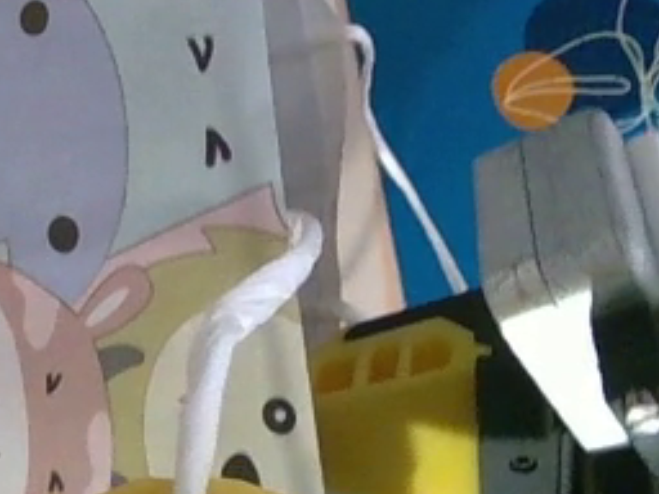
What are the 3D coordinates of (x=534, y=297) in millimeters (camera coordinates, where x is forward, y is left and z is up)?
(150, -28, -7)

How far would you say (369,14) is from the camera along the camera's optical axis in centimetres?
84.7

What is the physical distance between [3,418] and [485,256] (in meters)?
0.079

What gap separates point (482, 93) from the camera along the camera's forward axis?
83.6 centimetres

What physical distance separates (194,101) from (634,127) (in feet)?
2.360

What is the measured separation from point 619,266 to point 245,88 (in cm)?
5.6

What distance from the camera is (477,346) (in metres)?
0.235

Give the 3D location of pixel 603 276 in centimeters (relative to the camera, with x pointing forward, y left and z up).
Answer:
(14.7, -3.7, -0.4)

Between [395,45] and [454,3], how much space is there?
0.058 m

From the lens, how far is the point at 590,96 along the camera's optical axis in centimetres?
81.6

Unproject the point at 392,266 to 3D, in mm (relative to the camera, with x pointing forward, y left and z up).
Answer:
(880, -50, -15)

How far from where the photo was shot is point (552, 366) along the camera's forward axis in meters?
0.155

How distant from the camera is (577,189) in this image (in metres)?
0.161

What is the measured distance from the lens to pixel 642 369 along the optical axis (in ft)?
0.483

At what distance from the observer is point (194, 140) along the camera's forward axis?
14.1cm

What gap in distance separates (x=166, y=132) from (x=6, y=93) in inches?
1.12

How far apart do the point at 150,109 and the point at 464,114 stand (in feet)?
2.356

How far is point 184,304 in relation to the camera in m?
0.143
